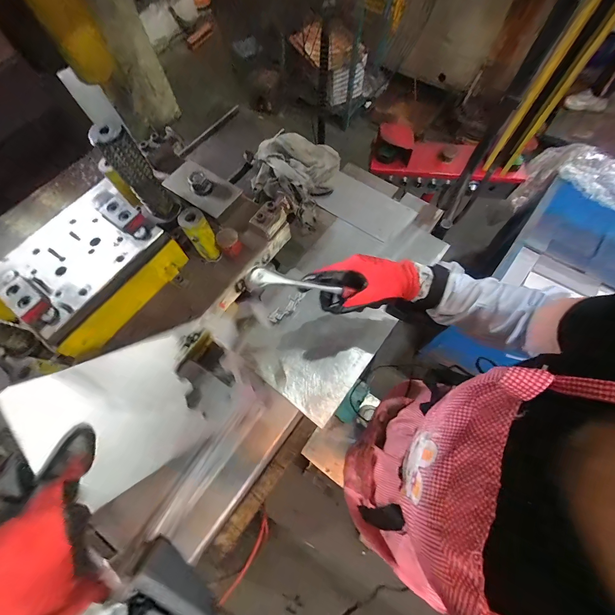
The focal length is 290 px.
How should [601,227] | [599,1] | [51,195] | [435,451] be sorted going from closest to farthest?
[435,451] < [599,1] < [51,195] < [601,227]

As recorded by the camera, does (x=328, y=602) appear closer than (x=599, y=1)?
No

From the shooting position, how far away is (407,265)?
40.9 centimetres

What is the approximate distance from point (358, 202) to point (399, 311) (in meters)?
0.400

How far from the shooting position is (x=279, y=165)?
2.357 ft

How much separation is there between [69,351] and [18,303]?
9.0 cm

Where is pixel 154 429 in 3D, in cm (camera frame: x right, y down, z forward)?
(-14.7, 11.7, 27.8)

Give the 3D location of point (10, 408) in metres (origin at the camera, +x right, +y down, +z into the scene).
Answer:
(-0.218, 0.074, 0.213)

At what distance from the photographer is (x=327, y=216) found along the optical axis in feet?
2.389

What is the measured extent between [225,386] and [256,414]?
7.9 cm

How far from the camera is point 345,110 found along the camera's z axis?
7.840 ft

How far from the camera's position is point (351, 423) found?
4.315ft

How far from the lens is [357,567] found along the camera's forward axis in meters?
1.210

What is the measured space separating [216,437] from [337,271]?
0.359m

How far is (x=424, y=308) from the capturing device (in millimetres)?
426

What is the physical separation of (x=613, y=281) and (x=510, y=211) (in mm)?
529

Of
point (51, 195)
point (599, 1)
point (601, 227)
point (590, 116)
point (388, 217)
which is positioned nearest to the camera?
point (599, 1)

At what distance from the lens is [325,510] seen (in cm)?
130.9

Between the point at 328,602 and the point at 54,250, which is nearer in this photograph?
the point at 54,250

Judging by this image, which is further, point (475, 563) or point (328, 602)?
point (328, 602)

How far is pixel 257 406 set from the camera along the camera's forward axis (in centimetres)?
54.9

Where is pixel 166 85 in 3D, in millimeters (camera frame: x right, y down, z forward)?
(-401, -631, 821)

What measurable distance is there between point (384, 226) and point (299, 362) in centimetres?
39.1
